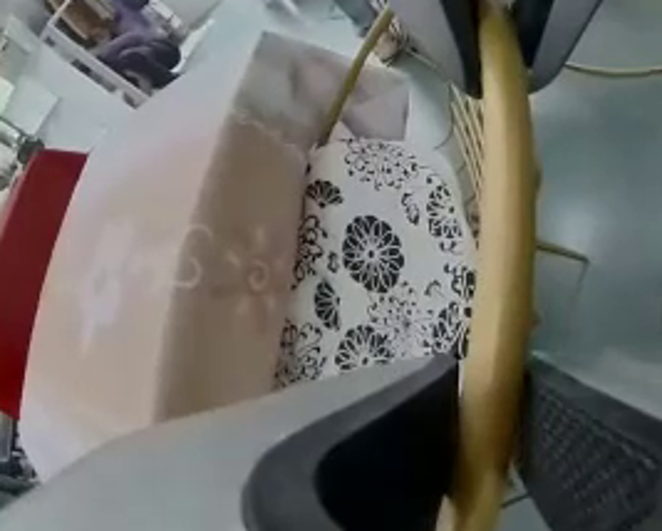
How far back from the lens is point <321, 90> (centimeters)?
48.3 centimetres

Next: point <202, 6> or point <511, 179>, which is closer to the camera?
point <511, 179>

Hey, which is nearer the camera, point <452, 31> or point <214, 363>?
point <452, 31>

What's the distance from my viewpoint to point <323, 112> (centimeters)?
49.3 centimetres

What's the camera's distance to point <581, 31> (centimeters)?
8.5 centimetres

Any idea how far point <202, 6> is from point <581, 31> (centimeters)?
432.8 centimetres

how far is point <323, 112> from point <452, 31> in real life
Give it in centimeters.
41.5 centimetres

